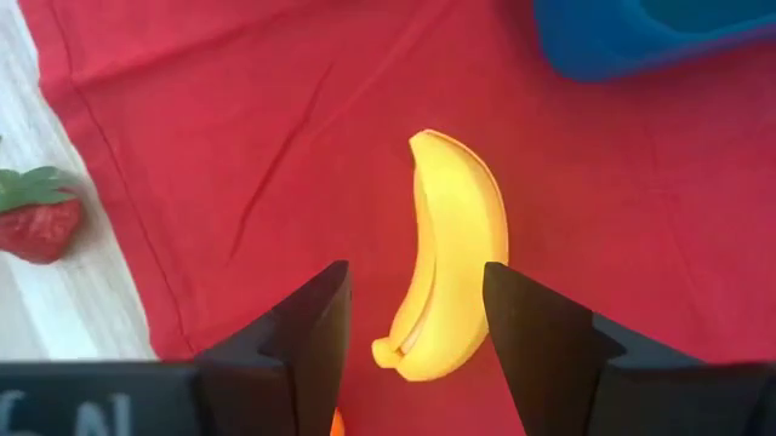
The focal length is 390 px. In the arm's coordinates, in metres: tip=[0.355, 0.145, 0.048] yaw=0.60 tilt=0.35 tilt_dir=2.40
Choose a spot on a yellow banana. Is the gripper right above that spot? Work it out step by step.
Yellow banana: pixel (448, 256)
Going straight down, the gripper lands at: (424, 266)
Offset right in the picture ≈ 0.009 m
Offset up in the picture ≈ 0.004 m
Picture right, in the arm's axes = (cos(yaw), sin(yaw)) = (cos(0.60), sin(0.60)) = (0.825, 0.565)
Picture up, in the arm's axes = (-sin(yaw), cos(yaw)) = (-0.565, 0.825)
Move = offset right · picture right + offset up · picture up = 0.009 · (0.825, 0.565) + 0.004 · (-0.565, 0.825) = (0.005, 0.008) m
Target = tip + move = (0.355, 0.145) + (0.005, 0.008) = (0.360, 0.153) m
Length of the move = √(0.005² + 0.008²) = 0.009 m
Lined up (within 0.02 m)? 0.009 < 0.02, so yes
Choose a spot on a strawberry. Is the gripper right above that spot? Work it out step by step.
Strawberry: pixel (36, 216)
Going straight down, the gripper lands at: (424, 266)
Offset right in the picture ≈ -0.146 m
Offset up in the picture ≈ 0.017 m
Picture right, in the arm's axes = (cos(yaw), sin(yaw)) = (cos(0.60), sin(0.60)) = (0.825, 0.565)
Picture up, in the arm's axes = (-sin(yaw), cos(yaw)) = (-0.565, 0.825)
Move = offset right · picture right + offset up · picture up = -0.146 · (0.825, 0.565) + 0.017 · (-0.565, 0.825) = (-0.130, -0.068) m
Target = tip + move = (0.355, 0.145) + (-0.130, -0.068) = (0.225, 0.077) m
Length of the move = √((-0.130)² + (-0.068)²) = 0.147 m
Lined up (within 0.02 m)? 0.147 ≥ 0.02, so no
